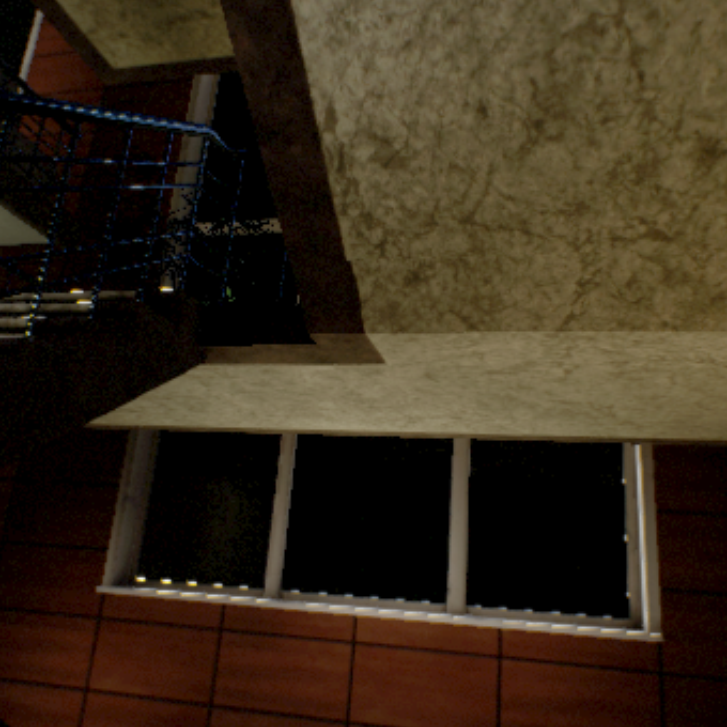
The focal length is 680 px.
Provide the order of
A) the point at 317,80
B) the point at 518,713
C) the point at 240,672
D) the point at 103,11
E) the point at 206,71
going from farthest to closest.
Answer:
the point at 206,71 → the point at 103,11 → the point at 240,672 → the point at 518,713 → the point at 317,80

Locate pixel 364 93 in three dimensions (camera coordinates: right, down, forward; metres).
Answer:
(0.01, -0.89, 2.22)

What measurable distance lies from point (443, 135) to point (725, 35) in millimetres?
863

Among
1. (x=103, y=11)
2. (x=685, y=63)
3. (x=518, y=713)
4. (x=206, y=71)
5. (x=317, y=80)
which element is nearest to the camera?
(x=685, y=63)

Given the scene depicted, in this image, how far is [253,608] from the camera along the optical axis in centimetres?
504

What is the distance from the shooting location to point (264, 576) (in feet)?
17.3

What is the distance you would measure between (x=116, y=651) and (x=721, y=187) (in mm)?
5046

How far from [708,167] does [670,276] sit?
0.42 meters

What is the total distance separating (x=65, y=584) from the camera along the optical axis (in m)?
5.46

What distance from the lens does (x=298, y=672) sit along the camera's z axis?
484 cm

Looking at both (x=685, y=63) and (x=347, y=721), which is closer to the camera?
(x=685, y=63)

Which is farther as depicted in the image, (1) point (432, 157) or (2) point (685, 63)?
(1) point (432, 157)

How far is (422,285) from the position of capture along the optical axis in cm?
267

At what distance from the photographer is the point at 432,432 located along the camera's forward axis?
4889 millimetres

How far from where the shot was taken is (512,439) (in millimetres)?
4902

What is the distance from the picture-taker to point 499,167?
7.54ft

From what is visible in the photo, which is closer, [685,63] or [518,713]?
[685,63]

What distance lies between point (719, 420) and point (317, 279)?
259cm

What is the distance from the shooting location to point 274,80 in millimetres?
2256

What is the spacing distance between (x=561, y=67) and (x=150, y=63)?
220 inches

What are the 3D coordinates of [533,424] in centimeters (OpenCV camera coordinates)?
(110, 39, 436)

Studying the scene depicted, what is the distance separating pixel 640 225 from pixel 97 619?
4.86 m

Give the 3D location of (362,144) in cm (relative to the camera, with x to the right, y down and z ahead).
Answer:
(0, -76, 234)
